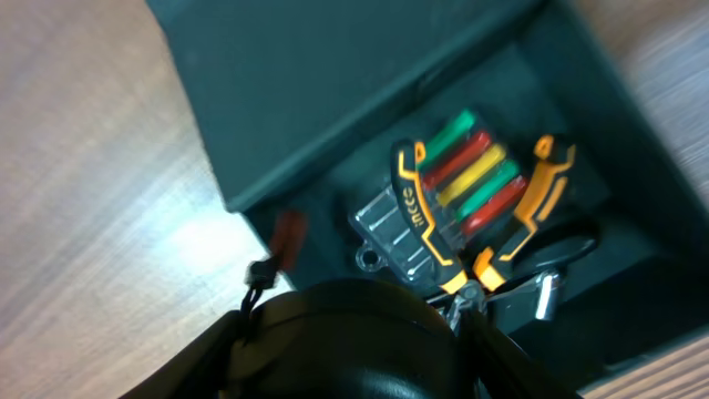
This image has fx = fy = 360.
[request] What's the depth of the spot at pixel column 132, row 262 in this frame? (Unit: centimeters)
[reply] 30.6 centimetres.
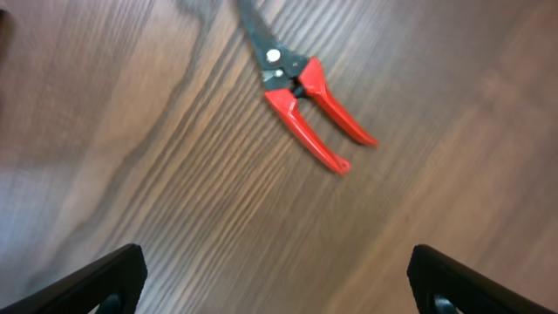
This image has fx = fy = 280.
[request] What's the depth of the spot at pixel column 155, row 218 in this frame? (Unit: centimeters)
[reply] 25.2 centimetres.
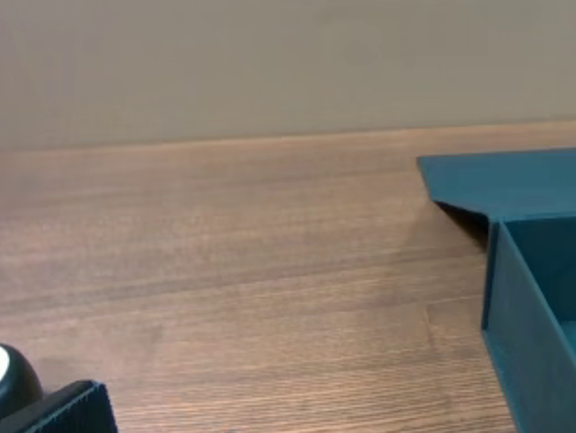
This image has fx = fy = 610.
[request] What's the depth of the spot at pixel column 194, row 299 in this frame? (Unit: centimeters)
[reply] 41.3 centimetres.
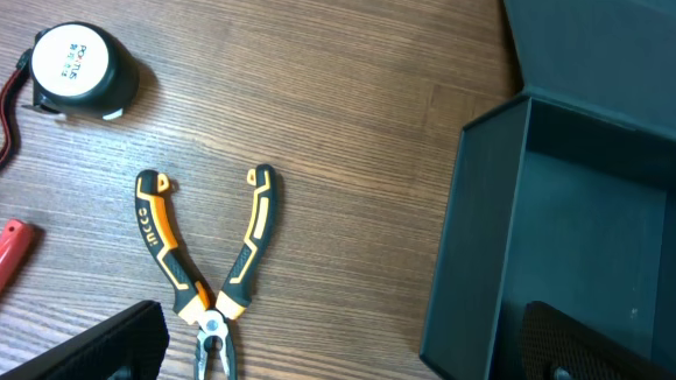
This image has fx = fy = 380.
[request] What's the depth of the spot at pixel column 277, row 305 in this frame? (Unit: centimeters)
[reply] 26.5 centimetres.
